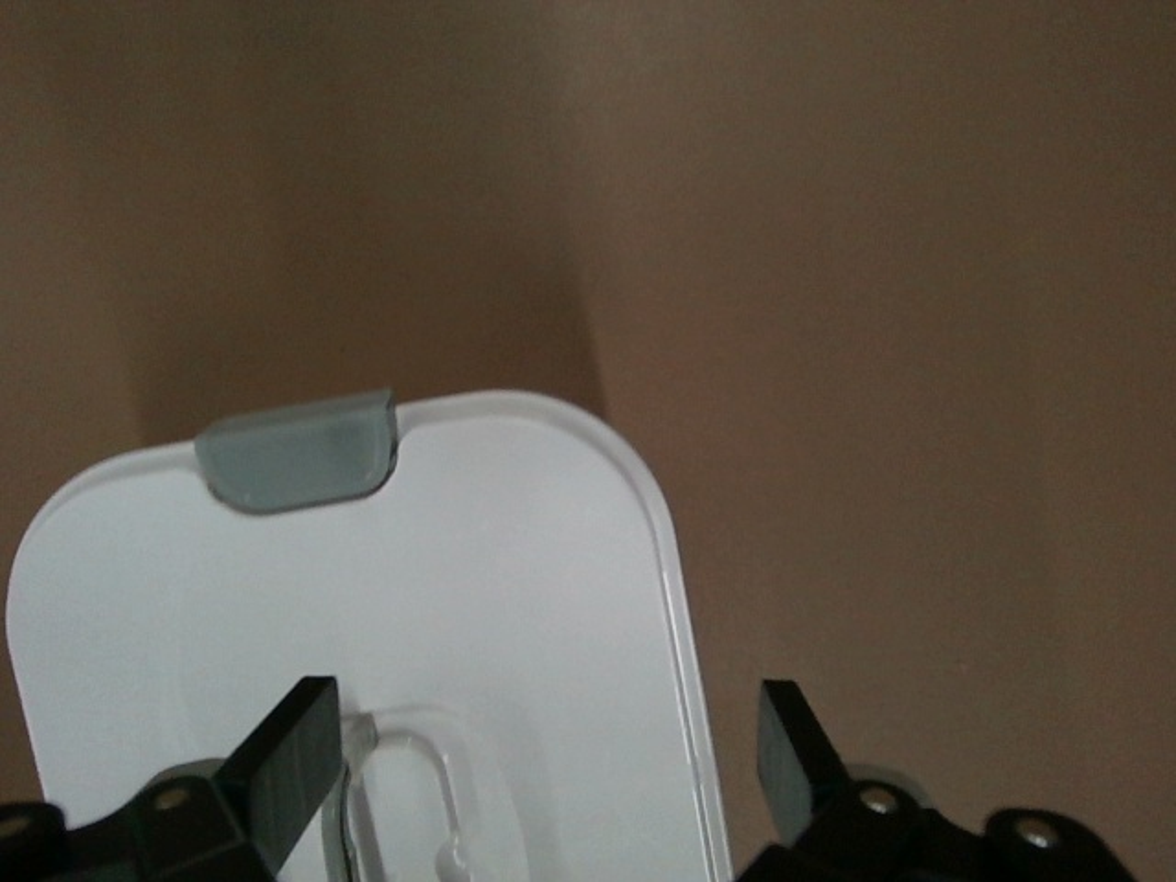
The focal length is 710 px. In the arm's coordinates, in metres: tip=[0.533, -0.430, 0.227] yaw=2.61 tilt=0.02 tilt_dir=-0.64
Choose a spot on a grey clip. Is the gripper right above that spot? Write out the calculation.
Grey clip: pixel (298, 451)
Going straight down, the gripper lands at: (566, 616)
Error right in the image ≈ -0.084 m
Error up in the image ≈ 0.058 m
Image right, in the arm's axes = (cos(yaw), sin(yaw)) = (cos(2.61), sin(2.61)) = (-0.862, 0.507)
Image up, in the arm's axes = (-sin(yaw), cos(yaw)) = (-0.507, -0.862)
Move = error right × image right + error up × image up = -0.084 × (-0.862, 0.507) + 0.058 × (-0.507, -0.862) = (0.043, -0.093) m
New position = tip + move = (0.533, -0.430) + (0.043, -0.093) = (0.576, -0.523) m
Length of the move = √(0.043² + (-0.093)²) = 0.102 m
Lined up (within 0.02 m)? 0.102 ≥ 0.02, so no
